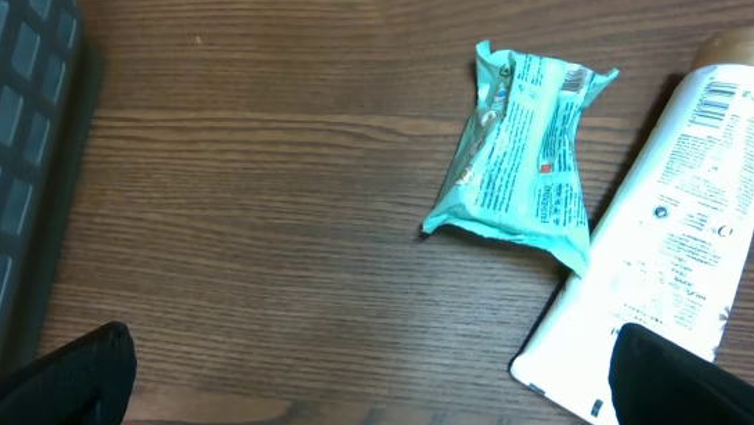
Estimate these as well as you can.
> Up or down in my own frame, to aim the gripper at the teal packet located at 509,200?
down
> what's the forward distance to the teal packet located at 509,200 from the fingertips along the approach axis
5 in
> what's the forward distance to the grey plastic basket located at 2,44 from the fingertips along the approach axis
5 in
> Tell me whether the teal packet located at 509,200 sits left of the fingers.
no
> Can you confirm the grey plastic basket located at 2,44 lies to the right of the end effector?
no
